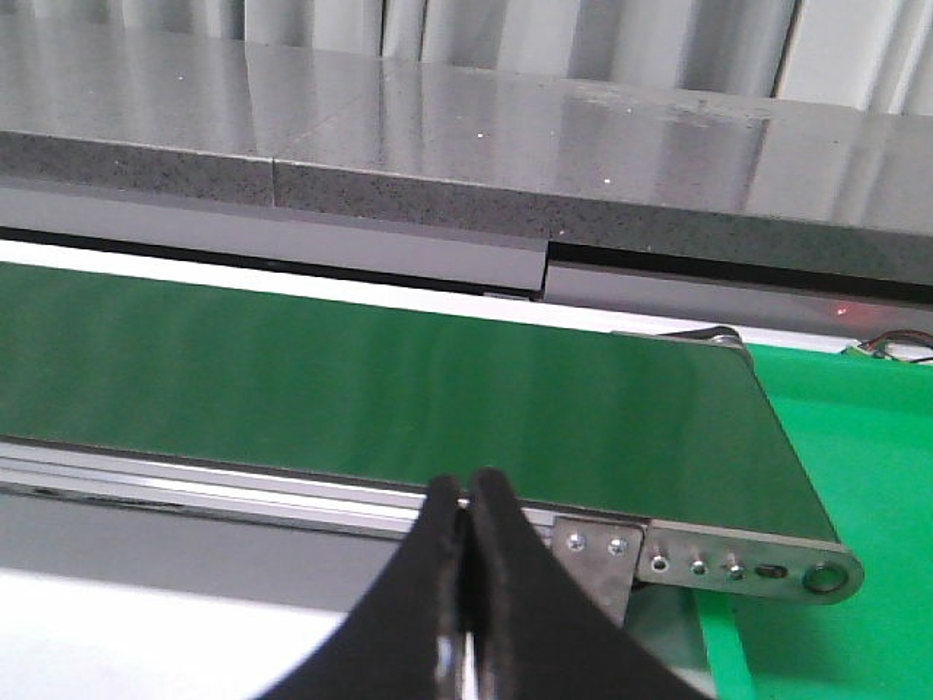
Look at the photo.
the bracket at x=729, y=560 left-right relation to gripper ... Right.
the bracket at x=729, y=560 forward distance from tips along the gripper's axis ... 12.6 cm.
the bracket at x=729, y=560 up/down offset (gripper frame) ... Down: 10.4 cm.
